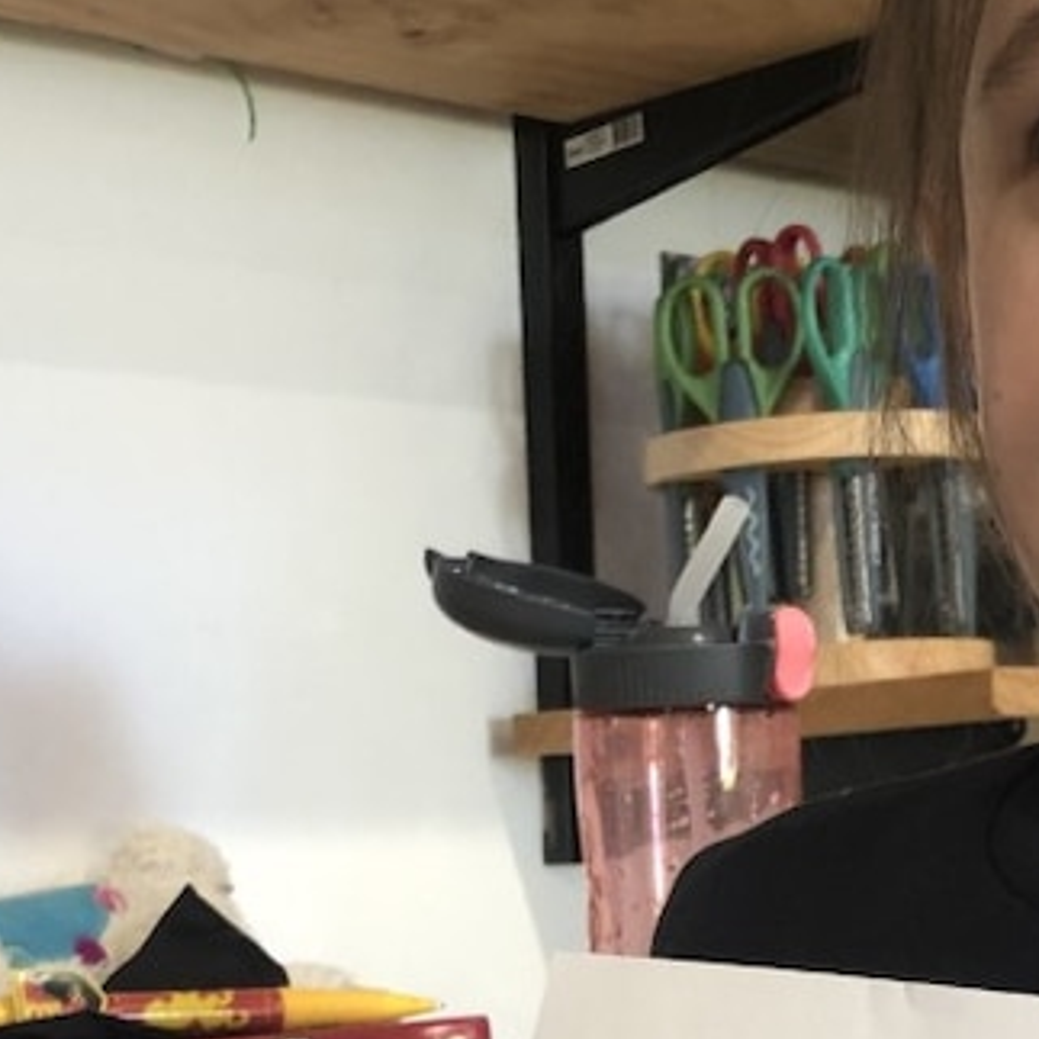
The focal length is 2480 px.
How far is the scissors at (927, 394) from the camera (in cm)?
106.2
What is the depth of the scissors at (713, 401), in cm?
107.7
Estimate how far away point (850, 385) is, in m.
1.043
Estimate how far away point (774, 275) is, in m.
1.086
